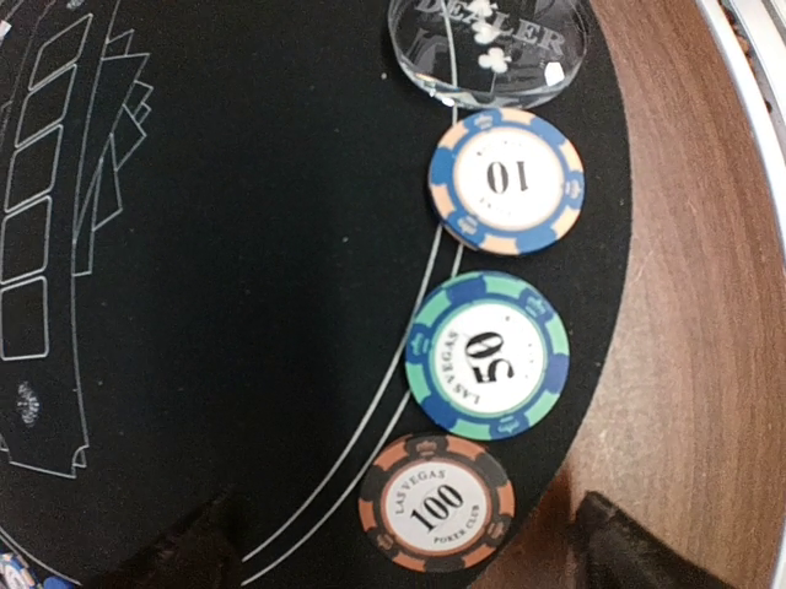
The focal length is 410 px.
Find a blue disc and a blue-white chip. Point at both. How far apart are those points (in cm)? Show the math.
Blue disc: at (486, 344), depth ~ 9.7 cm
Blue-white chip: at (506, 177), depth ~ 9.9 cm
Offset across the image ~ 4.2 cm
Depth offset = 9.9 - 9.7 = 0.2 cm
Total distance = sqrt(offset across the image**2 + depth offset**2) = sqrt(4.2**2 + 0.2**2) = 4.2 cm
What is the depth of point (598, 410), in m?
0.101
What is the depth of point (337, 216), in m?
0.110
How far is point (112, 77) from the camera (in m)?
0.128
